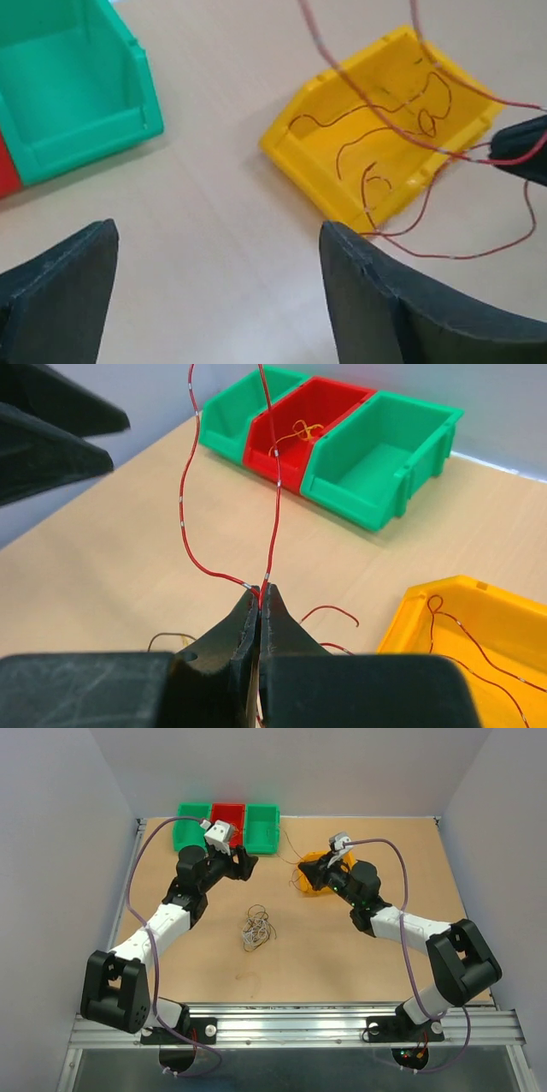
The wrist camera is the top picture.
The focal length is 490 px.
The gap between the jaw tips and the yellow bin at <382, 138> is about 14.3 inches.
